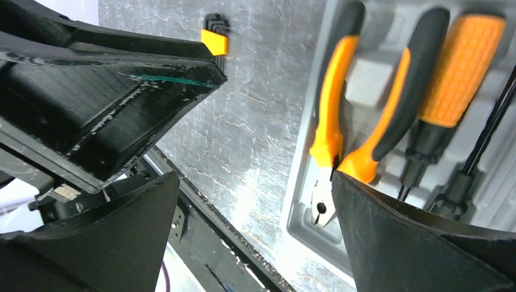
[request] How far off is the screwdriver located at (473, 38) from the hand's fingertips?
A: 3 inches B: 10 inches C: 5 inches D: 20 inches
[reply] C
[request] How far away is the pliers located at (357, 165) from the hand's fingertips?
A: 5 inches B: 3 inches C: 8 inches
[reply] B
